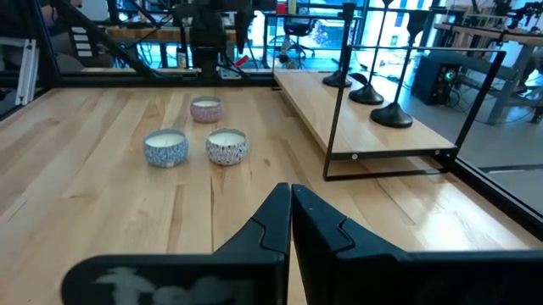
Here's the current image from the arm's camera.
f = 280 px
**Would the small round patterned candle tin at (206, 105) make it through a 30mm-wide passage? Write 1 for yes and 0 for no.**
0

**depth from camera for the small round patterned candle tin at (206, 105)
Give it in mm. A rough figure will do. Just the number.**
530

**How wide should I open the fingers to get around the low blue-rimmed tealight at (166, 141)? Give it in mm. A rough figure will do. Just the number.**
60

